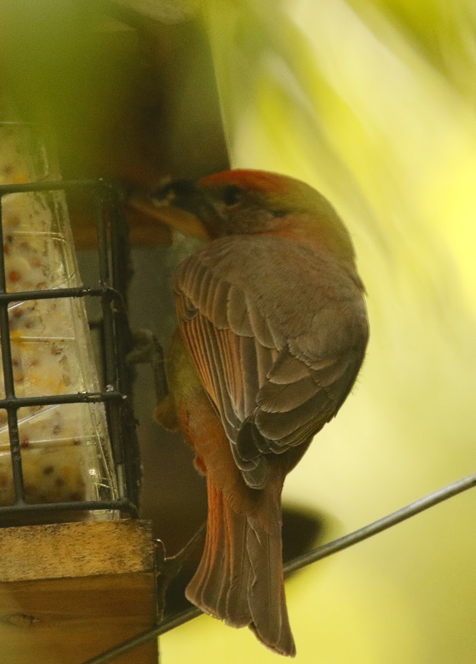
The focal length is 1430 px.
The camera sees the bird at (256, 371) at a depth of 50.4 cm.
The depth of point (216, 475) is 51.6 cm.
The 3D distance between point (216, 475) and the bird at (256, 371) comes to 4.2 cm.
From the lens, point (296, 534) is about 67.3 cm away.
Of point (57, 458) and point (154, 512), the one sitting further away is point (154, 512).
